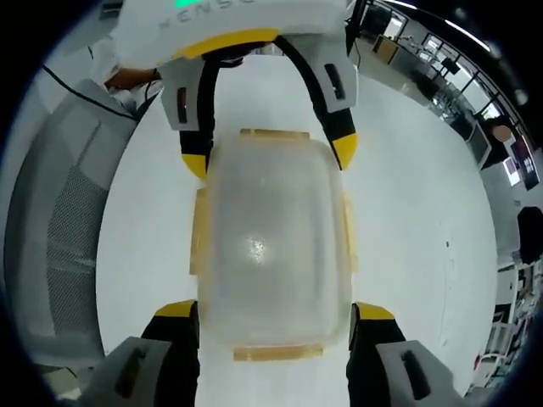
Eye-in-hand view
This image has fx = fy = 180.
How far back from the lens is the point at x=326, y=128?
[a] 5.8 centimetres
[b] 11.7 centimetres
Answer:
b
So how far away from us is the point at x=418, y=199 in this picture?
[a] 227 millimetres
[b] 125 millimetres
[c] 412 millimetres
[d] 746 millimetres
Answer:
a
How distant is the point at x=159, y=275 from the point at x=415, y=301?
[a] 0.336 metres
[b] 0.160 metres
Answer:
a
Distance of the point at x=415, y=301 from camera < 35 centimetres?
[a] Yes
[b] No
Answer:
a
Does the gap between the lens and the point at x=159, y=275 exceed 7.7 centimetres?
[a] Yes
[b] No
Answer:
a
